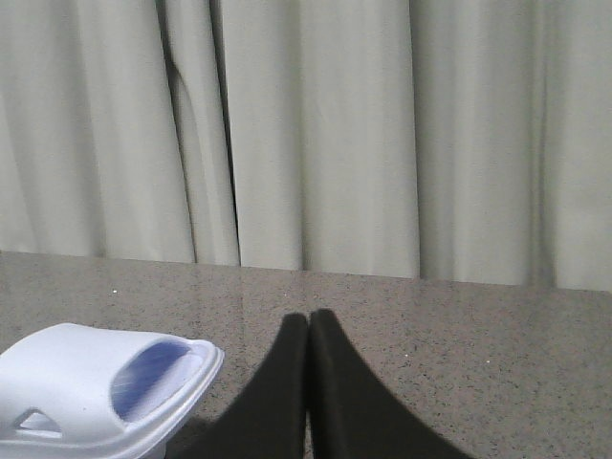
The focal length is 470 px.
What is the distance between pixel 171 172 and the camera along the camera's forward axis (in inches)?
27.53

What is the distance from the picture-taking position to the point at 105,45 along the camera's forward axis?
672 millimetres

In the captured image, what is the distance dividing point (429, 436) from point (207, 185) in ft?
2.13

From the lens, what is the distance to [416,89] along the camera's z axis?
0.60 meters

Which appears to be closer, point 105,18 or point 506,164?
point 506,164

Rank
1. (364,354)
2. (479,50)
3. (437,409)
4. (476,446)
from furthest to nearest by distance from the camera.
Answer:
(479,50), (364,354), (437,409), (476,446)

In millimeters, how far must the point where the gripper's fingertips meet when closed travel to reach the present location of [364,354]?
354

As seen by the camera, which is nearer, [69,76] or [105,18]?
[105,18]

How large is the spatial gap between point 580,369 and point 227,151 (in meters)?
0.50

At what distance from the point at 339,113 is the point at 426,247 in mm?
216

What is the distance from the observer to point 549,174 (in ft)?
1.93

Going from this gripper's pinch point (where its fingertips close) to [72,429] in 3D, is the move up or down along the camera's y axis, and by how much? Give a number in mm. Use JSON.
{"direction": "down", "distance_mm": 74}

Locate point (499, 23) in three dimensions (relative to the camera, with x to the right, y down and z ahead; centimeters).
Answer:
(22.0, -22.7, 54.7)

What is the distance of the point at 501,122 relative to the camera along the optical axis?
572mm

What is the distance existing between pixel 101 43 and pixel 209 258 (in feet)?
1.15

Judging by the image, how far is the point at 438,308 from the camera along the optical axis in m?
0.55

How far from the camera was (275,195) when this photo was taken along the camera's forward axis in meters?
0.66

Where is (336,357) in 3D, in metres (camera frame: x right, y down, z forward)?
(0.005, 0.026, 0.089)

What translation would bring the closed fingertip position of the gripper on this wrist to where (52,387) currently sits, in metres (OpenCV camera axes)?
(-0.136, 0.056, 0.130)

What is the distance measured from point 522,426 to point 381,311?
21.3cm

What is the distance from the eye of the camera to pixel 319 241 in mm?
678

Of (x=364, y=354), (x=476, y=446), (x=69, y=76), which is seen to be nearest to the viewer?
(x=476, y=446)

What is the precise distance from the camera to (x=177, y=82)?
0.68 m

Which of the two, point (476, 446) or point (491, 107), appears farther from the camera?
point (491, 107)

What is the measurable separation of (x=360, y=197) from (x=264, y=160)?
0.14 metres

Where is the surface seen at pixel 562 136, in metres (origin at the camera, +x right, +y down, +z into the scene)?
(0.304, -0.100, 0.568)

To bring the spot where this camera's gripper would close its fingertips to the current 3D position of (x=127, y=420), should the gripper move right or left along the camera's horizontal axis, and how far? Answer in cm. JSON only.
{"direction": "left", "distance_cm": 9.4}
